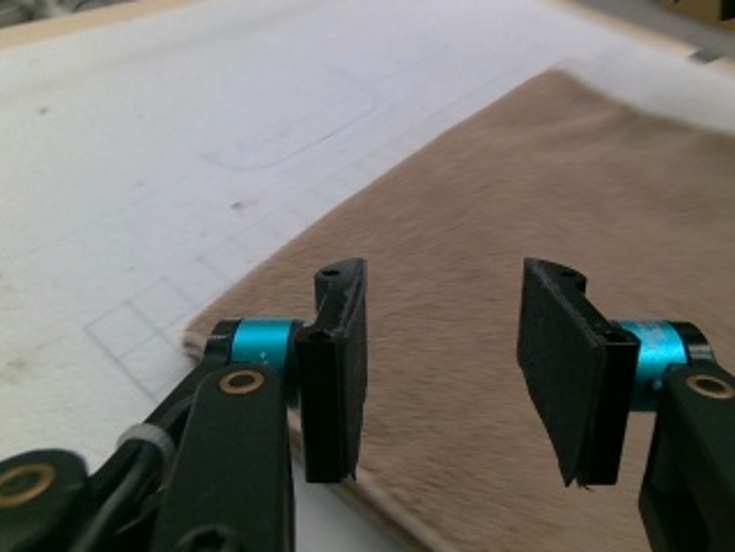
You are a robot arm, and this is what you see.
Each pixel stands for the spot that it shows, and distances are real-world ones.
[request] How far do you reckon the spot at (614, 366) is from the spot at (568, 495)?
[reply] about 5.6 inches
[request] Give the pixel coordinates of the towel. If something is missing from the image, reply "unknown".
[reply] (552, 231)
[request] Distance of the spot at (109, 72) from the lens?
[reply] about 14.4 inches
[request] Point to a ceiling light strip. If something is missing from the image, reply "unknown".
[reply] unknown
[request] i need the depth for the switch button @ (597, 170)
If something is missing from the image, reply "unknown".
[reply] unknown
